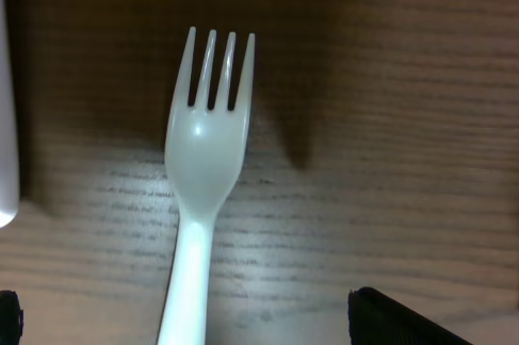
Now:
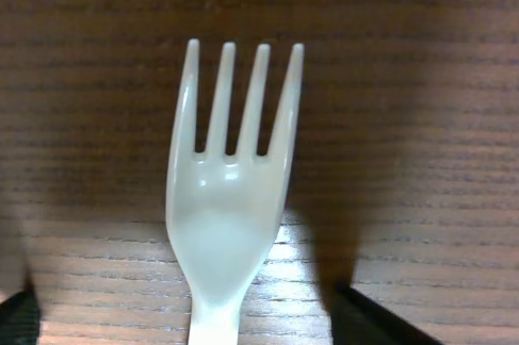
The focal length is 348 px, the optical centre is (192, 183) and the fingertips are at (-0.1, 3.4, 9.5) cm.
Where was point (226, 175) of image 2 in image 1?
[207, 122]
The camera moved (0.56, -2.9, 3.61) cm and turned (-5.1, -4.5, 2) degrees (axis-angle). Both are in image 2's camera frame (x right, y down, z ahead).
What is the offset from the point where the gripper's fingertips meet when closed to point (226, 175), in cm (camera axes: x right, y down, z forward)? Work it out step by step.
Match in image 1: (207, 122)
Lens distortion: small
Without the rotation = (207, 122) rotated by (5.1, 4.5, -2) degrees = (232, 88)
Shift in y = 88 - 175 = -87 px
Pixels from centre = 88 - 183 = -95 px
Depth = (focal length × move down - pixels from centre × move ahead) / shift = (348 × (-2.9) - (-95) × 3.61) / (-87) = (-1009.2 - (-342.95)) / (-87) = -666.25 / (-87) = 7.7 cm
Right of the camera = (x - centre x) × depth / focal length = (226 - 192) × 7.7 / 348 = 0.8 cm
Down from the camera = (y - centre y) × depth / focal length = (175 - 183) × 7.7 / 348 = -0.2 cm
From the fingertips = (right, down, depth) - fingertips = (0.8, -0.2, 7.7) - (-0.1, 3.4, 9.5) = (0.9, -3.6, -1.8) cm
Would closing now pinch that exact spot? no
